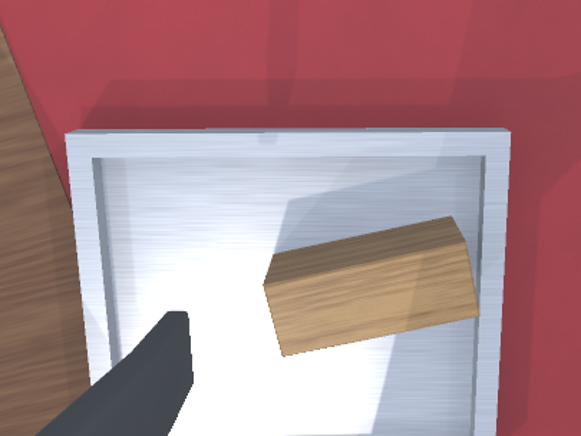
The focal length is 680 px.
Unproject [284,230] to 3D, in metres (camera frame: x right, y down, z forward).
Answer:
(-0.002, 0.004, 0.232)

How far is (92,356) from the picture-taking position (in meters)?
0.241

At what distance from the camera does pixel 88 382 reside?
0.256 metres

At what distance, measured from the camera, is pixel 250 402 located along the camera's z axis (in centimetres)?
25.0

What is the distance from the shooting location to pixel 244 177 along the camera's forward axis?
0.228 metres

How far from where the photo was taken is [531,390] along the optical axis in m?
0.245

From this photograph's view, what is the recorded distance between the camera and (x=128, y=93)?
0.749 ft

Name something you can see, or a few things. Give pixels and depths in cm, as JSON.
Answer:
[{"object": "tray", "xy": [215, 257], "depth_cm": 23.7}, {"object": "block", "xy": [370, 286], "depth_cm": 20.2}]

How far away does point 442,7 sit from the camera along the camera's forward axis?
8.36 inches

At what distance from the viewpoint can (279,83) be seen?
22.3 centimetres
